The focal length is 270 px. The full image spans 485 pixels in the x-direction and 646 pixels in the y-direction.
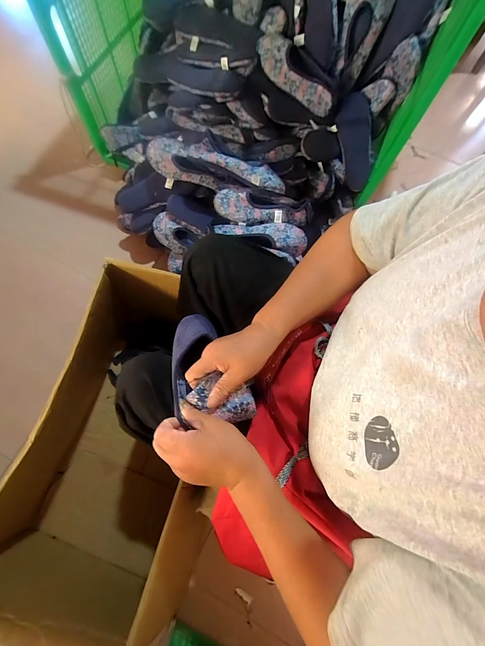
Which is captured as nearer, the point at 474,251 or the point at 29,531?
the point at 474,251

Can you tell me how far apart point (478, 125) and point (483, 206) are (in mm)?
2397

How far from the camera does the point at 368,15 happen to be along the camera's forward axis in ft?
2.581

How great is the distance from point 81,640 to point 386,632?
59.7 cm

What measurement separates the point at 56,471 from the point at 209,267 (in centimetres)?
72.5

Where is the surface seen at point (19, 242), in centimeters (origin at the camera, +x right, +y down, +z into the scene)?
(-82.4, -28.5, 98.3)

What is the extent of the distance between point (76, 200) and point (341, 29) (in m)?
1.002

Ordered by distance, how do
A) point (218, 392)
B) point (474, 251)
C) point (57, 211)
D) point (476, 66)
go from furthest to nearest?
point (476, 66) > point (57, 211) > point (218, 392) > point (474, 251)

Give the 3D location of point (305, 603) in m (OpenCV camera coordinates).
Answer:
(0.059, 0.268, 0.236)

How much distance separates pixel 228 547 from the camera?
0.398m

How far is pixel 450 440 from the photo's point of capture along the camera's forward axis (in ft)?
0.585

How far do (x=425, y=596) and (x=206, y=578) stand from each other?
2.421 feet

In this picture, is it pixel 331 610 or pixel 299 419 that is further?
pixel 299 419

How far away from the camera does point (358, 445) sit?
251mm

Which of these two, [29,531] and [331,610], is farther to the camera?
[29,531]

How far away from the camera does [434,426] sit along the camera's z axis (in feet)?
0.628

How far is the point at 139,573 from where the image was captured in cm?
63.4

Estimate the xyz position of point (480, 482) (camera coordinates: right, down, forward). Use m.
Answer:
(0.140, 0.096, 0.160)

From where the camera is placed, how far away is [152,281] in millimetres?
693

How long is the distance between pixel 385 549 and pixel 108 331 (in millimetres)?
850

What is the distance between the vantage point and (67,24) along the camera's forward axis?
89.7 centimetres

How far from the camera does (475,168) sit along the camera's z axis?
285 mm

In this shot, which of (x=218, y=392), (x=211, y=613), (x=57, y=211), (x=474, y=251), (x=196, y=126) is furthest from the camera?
(x=57, y=211)
